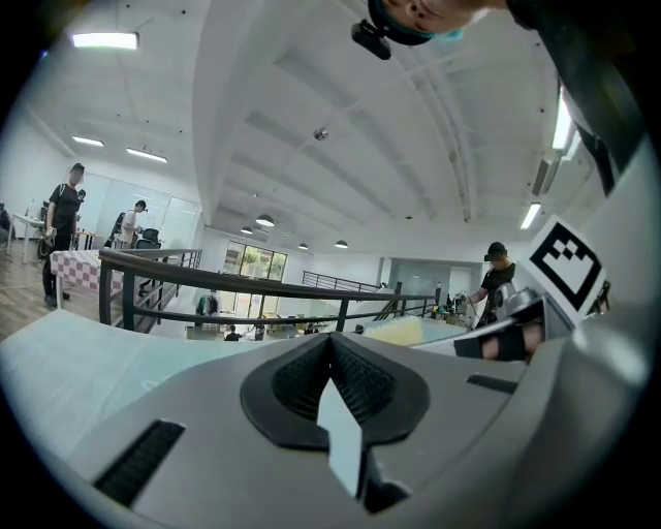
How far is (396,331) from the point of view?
142 mm

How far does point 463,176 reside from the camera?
2.13 metres

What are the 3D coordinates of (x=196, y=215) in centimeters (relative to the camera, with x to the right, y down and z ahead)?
(-358.8, -119.5, 344.4)

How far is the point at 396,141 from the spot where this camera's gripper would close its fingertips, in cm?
331.2

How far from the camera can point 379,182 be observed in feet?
12.26

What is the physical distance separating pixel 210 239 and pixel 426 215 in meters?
7.61

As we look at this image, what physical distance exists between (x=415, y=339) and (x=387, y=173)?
4.03m

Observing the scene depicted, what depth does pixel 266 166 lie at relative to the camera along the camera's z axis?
356.3 cm

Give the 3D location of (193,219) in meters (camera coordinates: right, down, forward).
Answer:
(-3.667, -1.080, 3.417)

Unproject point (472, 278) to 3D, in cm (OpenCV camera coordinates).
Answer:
(507.5, 68.5, 429.1)

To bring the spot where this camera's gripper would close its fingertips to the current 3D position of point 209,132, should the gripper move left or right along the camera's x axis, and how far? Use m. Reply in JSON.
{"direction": "left", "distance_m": 1.101}

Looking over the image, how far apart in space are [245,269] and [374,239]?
16.268ft

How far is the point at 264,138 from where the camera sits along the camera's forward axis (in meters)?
2.67

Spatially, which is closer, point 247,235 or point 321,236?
point 247,235

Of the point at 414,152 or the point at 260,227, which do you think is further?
the point at 260,227

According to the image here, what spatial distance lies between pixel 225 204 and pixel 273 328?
223.81 inches

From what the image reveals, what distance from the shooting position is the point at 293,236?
6314mm

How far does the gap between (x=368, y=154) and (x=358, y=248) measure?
3553mm

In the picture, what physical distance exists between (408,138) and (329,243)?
477.7cm

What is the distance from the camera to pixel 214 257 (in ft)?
16.53

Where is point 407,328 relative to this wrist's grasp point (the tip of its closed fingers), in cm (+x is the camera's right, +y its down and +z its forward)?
(7.3, 1.7, 3.1)

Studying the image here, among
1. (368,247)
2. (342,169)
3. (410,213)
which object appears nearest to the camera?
(342,169)

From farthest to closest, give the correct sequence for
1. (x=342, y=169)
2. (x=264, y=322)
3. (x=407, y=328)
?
(x=342, y=169) > (x=264, y=322) > (x=407, y=328)

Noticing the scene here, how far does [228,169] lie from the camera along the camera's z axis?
354.6 centimetres

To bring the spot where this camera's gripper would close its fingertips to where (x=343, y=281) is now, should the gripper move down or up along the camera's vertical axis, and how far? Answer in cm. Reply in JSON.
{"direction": "down", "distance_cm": 80.1}

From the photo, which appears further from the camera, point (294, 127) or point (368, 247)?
point (368, 247)

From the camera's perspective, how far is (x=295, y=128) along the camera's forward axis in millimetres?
2440
